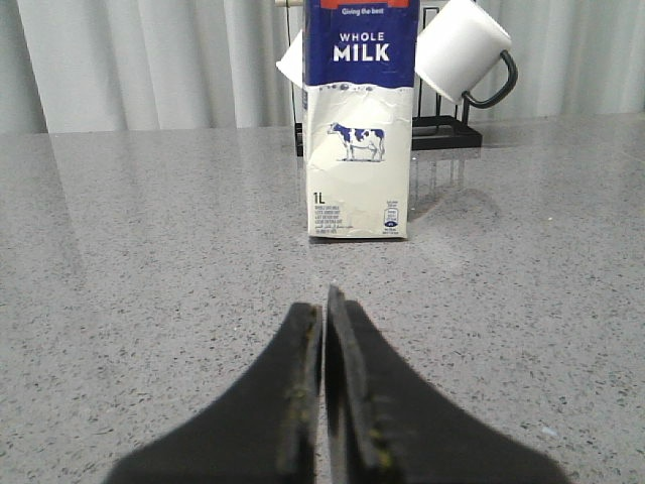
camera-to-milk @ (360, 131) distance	33.0 centimeters
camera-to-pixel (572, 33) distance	71.8 centimeters
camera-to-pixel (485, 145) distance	60.5 centimeters
